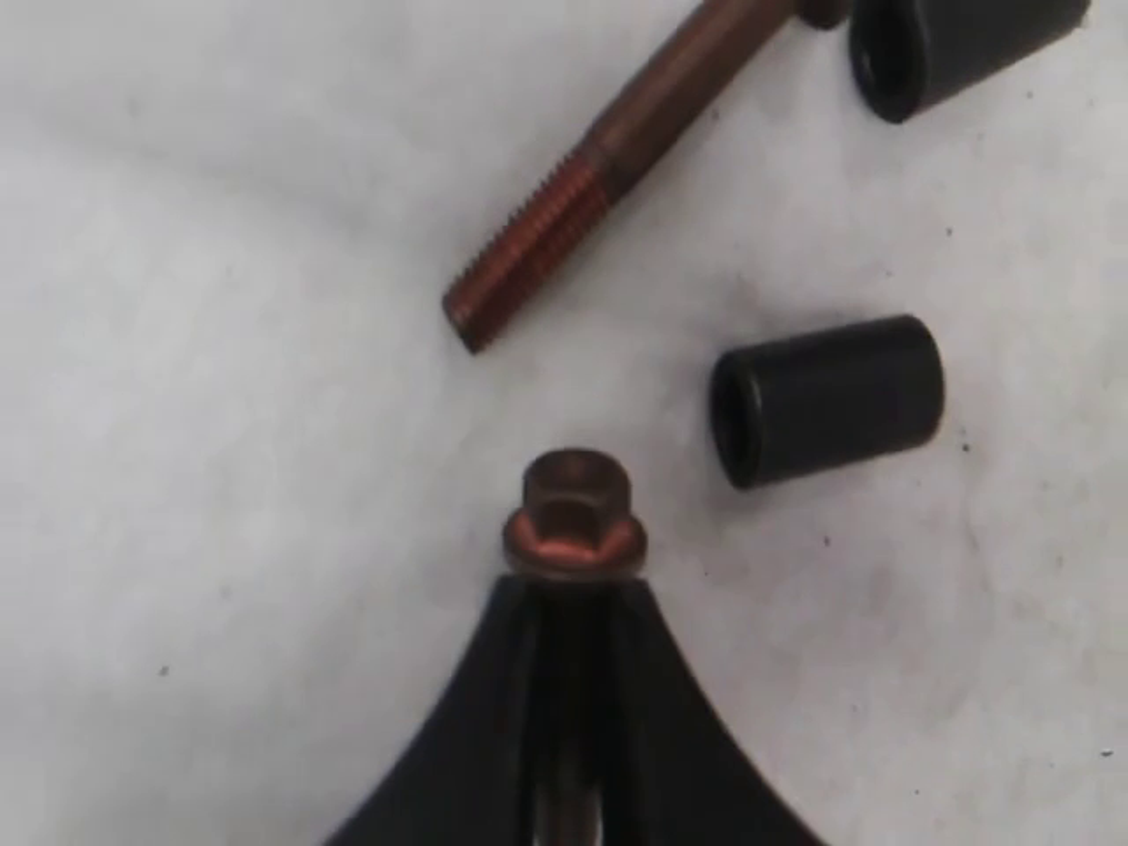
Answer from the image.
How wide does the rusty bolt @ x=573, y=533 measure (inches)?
0.6 inches
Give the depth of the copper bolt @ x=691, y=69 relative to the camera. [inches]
4.4 inches
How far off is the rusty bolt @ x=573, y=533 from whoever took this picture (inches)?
3.9 inches
